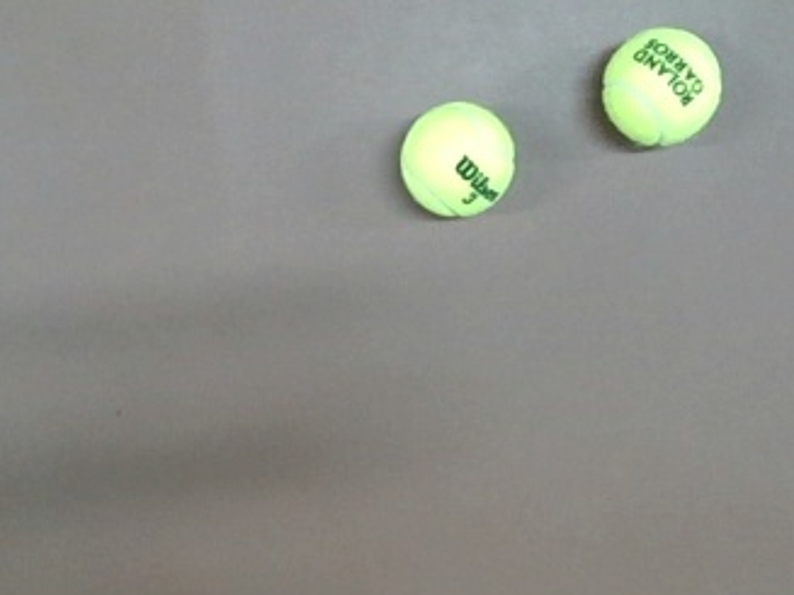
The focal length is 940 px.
I'm wondering whether the tennis ball near (x=661, y=76) is less wide than 100 mm. Answer yes or no.
Answer: Yes
How far does the tennis ball near (x=661, y=76) lie from the point of view of this shot?
Answer: 531 mm
